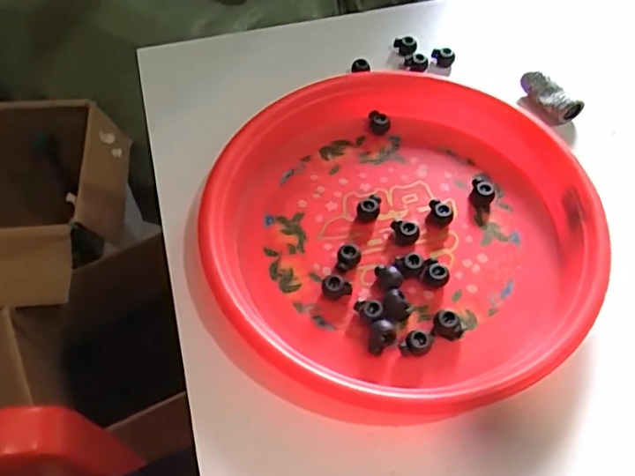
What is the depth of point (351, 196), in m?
0.378
